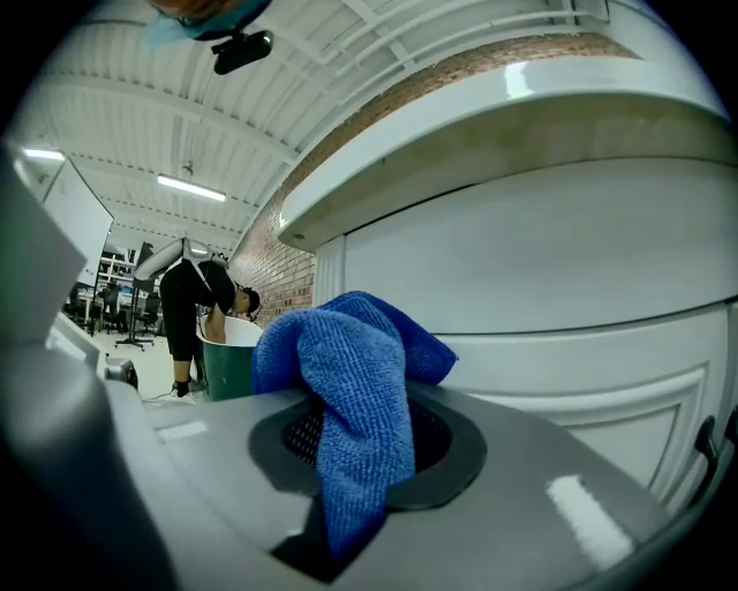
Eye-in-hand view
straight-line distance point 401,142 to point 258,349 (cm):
12.8
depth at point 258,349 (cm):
7.8
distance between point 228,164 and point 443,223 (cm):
333.0
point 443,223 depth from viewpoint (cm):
10.1
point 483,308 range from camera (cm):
8.1
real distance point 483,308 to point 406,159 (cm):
8.9
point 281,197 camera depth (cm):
180.0
